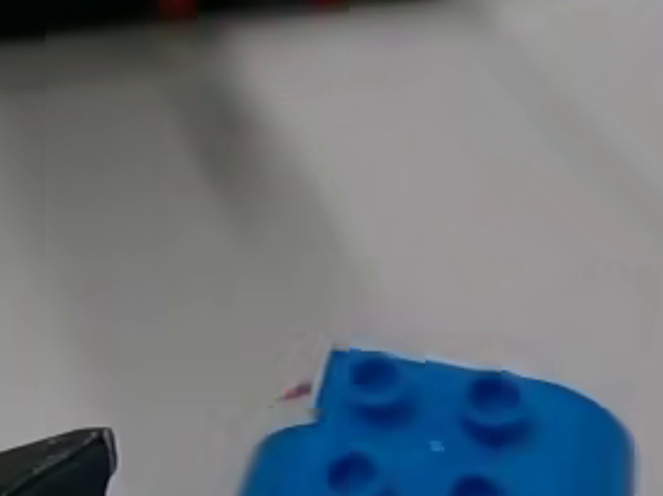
Q: From where the camera is, is pixel (41, 8) the more distant one compared to pixel (298, 207)? (yes/no)
A: Yes.
Q: distance from camera to pixel (134, 414)? Reply in plain English.
A: 6.5 in.
Q: Could you estimate how far pixel (352, 13) is from the camera? Reply in plain English.
A: Roughly 10.2 in.
Q: For this image, determine the depth of pixel (272, 58). Reply in plain English.
A: About 9.6 in.
